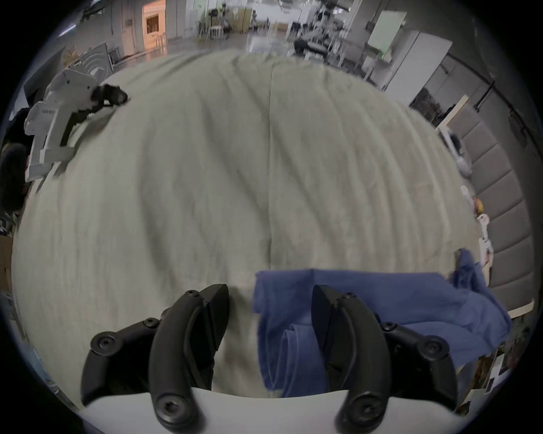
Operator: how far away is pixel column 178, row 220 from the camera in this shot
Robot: 10.0 cm.
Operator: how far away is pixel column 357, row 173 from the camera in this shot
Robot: 15.0 cm.
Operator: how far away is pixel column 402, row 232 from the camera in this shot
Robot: 13.2 cm.
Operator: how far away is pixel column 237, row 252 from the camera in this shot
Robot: 10.0 cm.
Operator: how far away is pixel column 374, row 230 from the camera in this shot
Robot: 12.5 cm.
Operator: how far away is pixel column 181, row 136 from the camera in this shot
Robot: 12.7 cm.
